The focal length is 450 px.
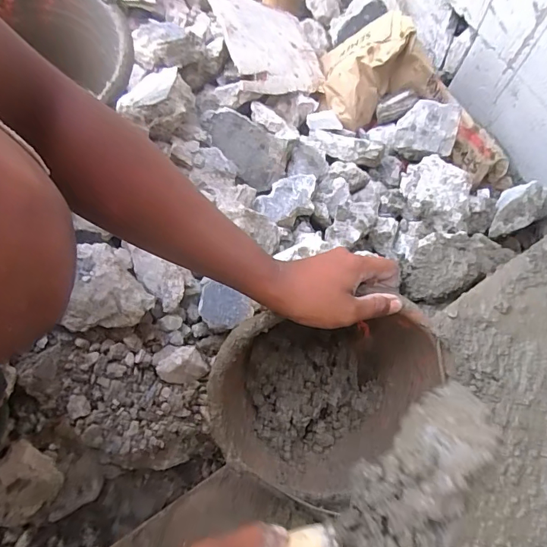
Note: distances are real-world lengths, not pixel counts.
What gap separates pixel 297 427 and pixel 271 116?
1.964 ft

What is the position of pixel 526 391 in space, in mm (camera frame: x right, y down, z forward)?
(369, 173, 653)

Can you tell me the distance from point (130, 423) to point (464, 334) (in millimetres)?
496

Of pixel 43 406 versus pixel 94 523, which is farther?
pixel 94 523

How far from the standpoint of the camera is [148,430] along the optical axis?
556 millimetres

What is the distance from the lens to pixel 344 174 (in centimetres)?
82.1

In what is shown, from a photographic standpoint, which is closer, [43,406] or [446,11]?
[43,406]

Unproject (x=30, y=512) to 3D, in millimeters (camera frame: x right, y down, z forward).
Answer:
(-294, 289, 520)

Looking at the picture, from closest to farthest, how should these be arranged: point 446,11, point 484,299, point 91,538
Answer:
point 91,538
point 484,299
point 446,11

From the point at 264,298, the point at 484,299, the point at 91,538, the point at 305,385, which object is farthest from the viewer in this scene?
the point at 484,299

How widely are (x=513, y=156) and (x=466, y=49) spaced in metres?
0.267

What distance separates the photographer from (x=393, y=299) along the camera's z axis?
1.410 ft

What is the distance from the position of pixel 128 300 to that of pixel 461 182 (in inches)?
24.24

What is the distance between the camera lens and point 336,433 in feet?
1.802

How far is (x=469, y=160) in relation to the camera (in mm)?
1004

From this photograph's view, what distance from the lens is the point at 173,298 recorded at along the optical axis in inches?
23.72

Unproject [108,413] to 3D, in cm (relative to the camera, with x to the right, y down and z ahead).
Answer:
(-21.0, 17.9, 55.7)

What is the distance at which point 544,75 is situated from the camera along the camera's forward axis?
916mm

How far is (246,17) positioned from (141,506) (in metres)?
0.929

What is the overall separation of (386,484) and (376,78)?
81.4cm

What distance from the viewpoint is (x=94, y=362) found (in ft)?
1.856

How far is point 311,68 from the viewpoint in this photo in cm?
99.7

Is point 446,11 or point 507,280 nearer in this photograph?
point 507,280
